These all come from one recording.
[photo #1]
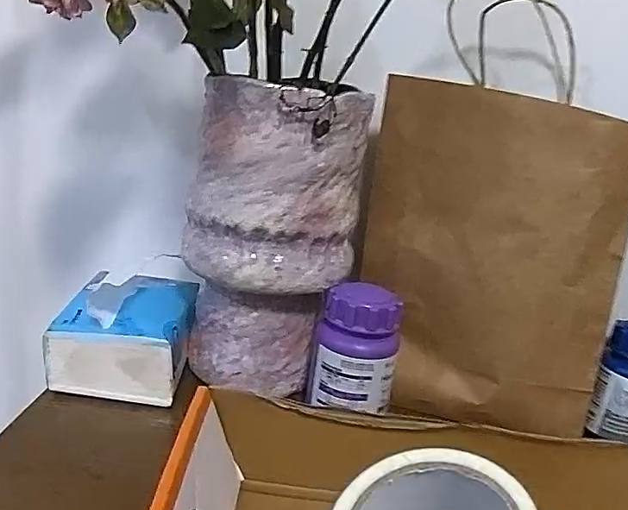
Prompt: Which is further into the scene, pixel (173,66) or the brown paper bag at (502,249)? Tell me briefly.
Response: The more distant is pixel (173,66).

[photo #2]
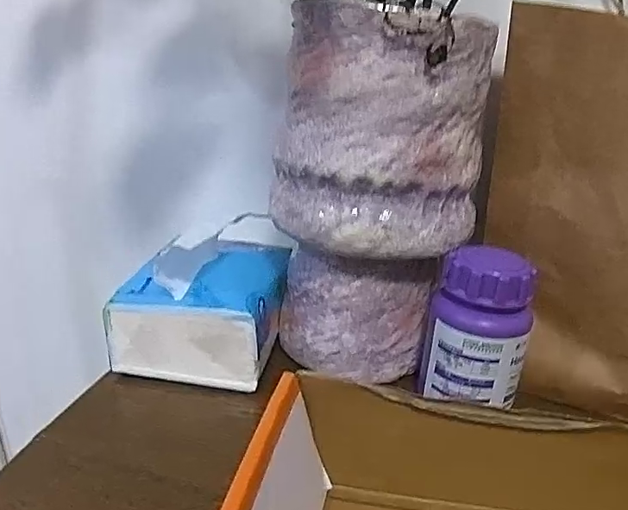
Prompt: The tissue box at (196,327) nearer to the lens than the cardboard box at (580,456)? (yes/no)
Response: no

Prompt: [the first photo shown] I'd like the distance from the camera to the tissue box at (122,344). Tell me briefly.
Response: I'd estimate 45.9 centimetres.

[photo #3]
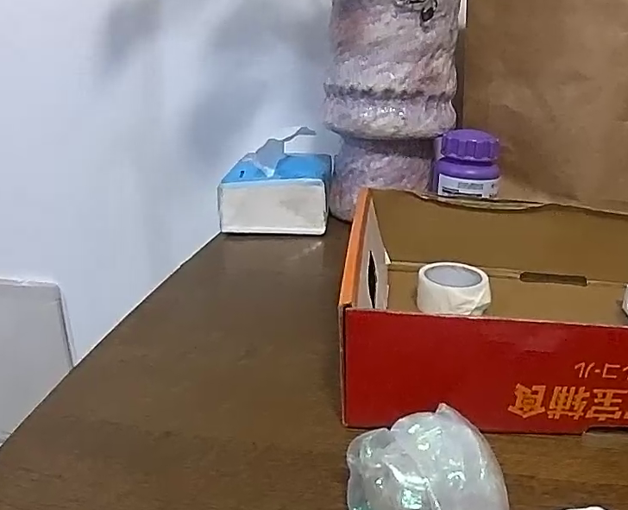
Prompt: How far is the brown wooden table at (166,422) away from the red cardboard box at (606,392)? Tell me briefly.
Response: 24.0 centimetres

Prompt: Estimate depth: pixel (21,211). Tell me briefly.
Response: 91.1 centimetres from the camera.

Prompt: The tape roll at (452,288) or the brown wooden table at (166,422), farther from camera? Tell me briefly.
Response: the tape roll

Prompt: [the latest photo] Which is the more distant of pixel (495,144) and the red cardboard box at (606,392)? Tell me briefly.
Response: Looks like pixel (495,144).

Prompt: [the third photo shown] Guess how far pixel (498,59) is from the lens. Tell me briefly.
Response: Depth: 61.5 centimetres.

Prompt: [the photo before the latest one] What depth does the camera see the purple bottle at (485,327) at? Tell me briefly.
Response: It's about 36.3 centimetres away.

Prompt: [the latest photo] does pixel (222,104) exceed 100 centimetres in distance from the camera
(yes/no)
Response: no

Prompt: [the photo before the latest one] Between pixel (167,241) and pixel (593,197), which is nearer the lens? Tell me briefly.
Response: Pixel (593,197), by the look of it.

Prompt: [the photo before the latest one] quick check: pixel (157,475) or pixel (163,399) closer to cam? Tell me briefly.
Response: Closer: pixel (157,475)

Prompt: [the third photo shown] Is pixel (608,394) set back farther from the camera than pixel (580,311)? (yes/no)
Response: no

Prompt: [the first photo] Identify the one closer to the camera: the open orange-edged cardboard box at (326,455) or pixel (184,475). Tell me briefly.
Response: Pixel (184,475) is nearer.

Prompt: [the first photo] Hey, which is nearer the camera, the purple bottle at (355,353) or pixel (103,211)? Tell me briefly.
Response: The purple bottle at (355,353).

